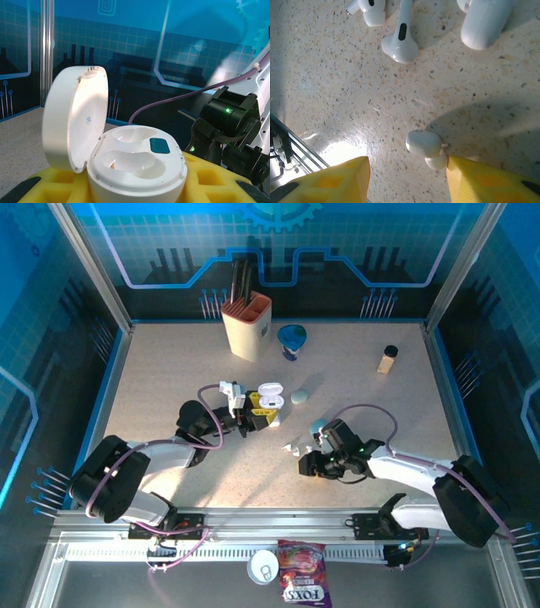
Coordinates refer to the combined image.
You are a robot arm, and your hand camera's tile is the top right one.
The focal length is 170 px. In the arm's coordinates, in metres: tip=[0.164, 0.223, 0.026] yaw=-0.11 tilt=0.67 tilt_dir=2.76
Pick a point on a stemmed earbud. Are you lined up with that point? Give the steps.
Stemmed earbud: at (401, 40)
Where the gripper would land, going straight down: (416, 157)
Offset right in the picture ≈ -0.005 m
Offset up in the picture ≈ 0.066 m
Picture right, in the arm's axes = (cos(yaw), sin(yaw)) = (cos(-0.11), sin(-0.11)) = (0.994, -0.110)
Picture up, in the arm's axes = (-sin(yaw), cos(yaw)) = (0.110, 0.994)
Move = offset right × picture right + offset up × picture up = -0.005 × (0.994, -0.110) + 0.066 × (0.110, 0.994) = (0.002, 0.066) m
Goal = tip + move = (0.164, 0.223) + (0.002, 0.066) = (0.166, 0.289) m
Distance to move = √(0.002² + 0.066²) = 0.066 m
Lined up (within 0.02 m)? 0.066 ≥ 0.02, so no
